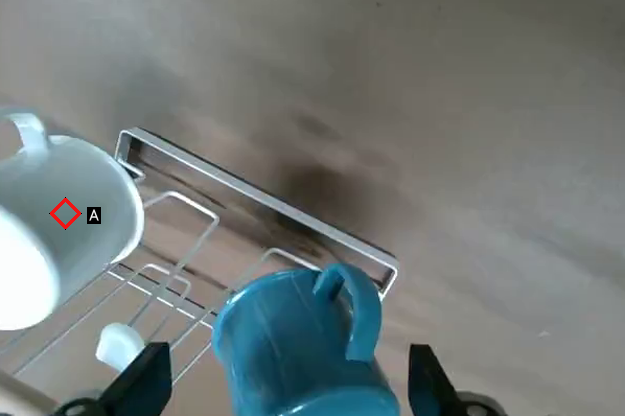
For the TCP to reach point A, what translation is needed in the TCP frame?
9.8 cm to the left, 5.0 cm up and 2.2 cm forward

